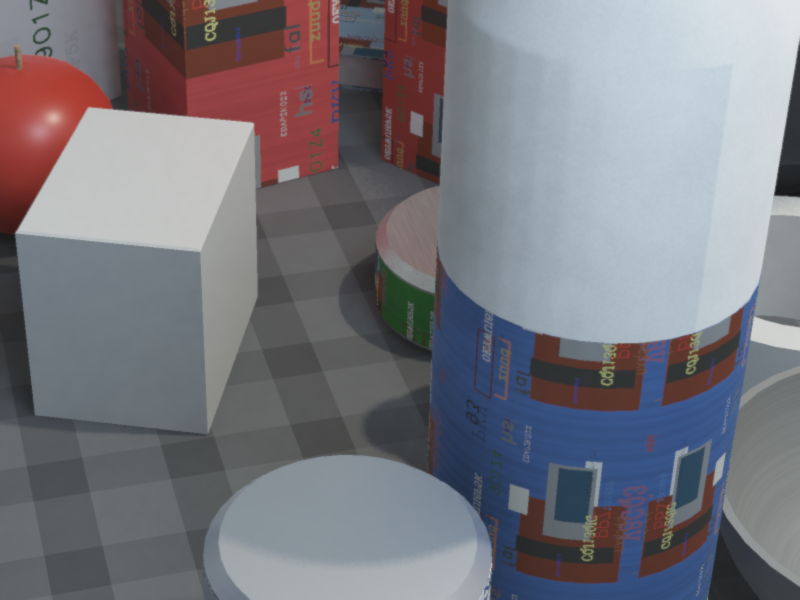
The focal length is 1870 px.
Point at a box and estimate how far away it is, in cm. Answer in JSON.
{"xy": [140, 269], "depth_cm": 64.6}
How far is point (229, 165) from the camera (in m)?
0.68
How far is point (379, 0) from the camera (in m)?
0.94
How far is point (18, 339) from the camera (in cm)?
73.0
